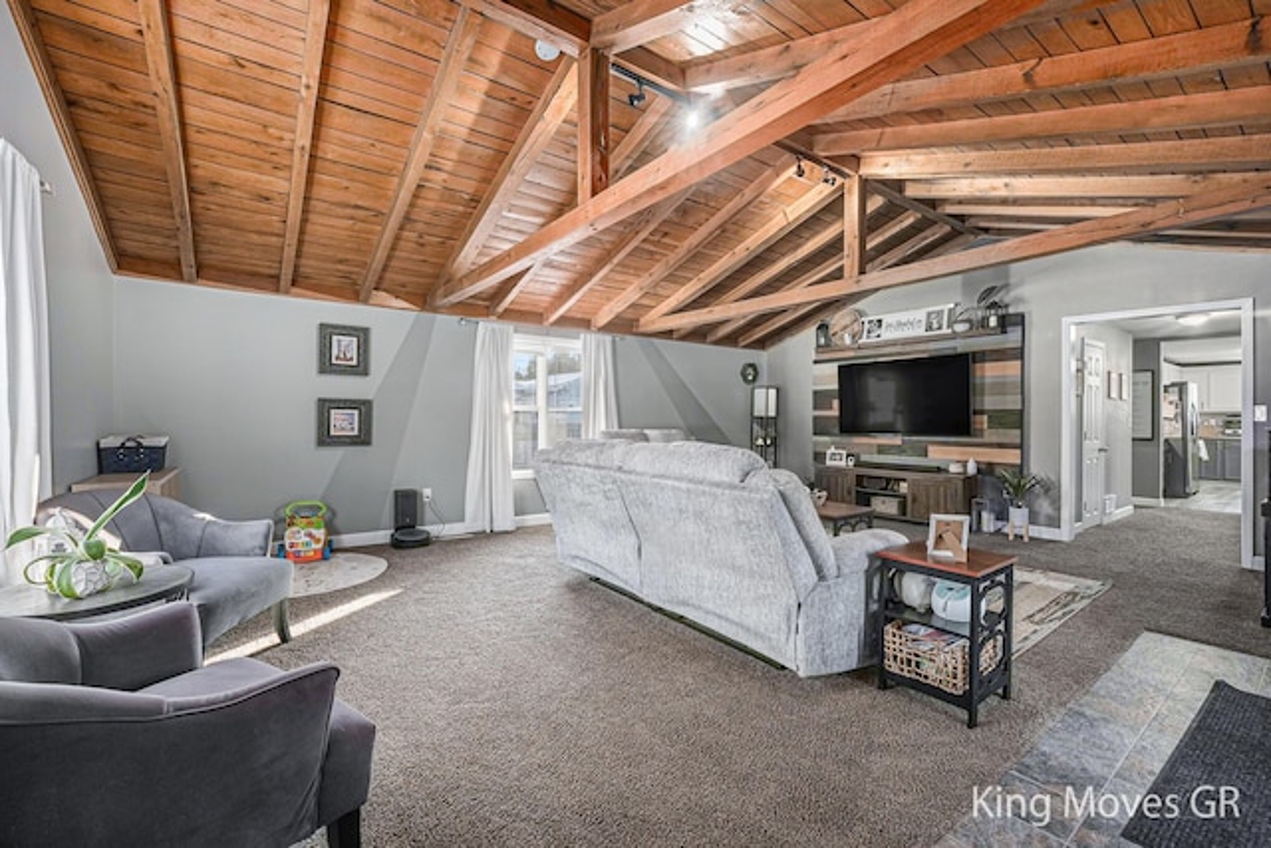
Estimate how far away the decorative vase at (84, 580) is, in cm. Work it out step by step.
Edge pixels: (50, 580), (122, 574)
Actual span ≈ 25.2 cm
Span in the image = sqrt((122 - 50)^2 + (580 - 574)^2) = 72 px
Focal length ≈ 570 px
Depth = focal length * actual span / span in the image = 570 * 25.2 / 72 = 199.5 cm
